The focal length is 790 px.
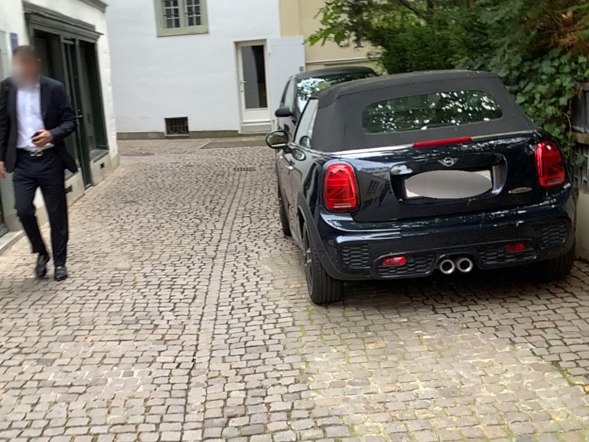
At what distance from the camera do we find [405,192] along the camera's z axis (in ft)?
15.5

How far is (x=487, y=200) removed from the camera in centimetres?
481

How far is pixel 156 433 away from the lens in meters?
3.37

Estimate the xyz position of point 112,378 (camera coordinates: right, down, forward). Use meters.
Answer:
(-0.95, 0.82, 4.03)

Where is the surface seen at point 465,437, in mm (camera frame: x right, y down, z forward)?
(672, 855, 3120)

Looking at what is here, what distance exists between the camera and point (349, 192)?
4.68 m

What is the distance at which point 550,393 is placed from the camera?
3.46 m

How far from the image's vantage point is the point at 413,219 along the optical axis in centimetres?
469

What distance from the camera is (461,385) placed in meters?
3.61

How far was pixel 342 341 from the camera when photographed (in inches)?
170

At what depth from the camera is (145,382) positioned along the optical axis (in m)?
3.96
